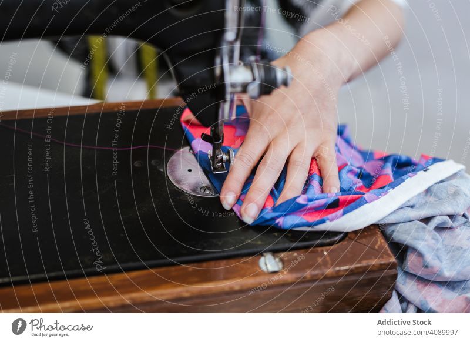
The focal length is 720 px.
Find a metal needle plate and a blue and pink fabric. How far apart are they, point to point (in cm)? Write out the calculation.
Metal needle plate: at (189, 174), depth ≈ 63.8 cm
Blue and pink fabric: at (357, 181), depth ≈ 64.4 cm
Difference in the image plane ≈ 15.1 cm
Depth difference = 64.4 − 63.8 = 0.6 cm
Straight-line distance = √(difference in the image plane² + depth difference²) = √(15.1² + 0.6²) = 15.1 cm
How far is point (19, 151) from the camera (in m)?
0.659
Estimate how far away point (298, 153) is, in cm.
66.1
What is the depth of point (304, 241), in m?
0.584
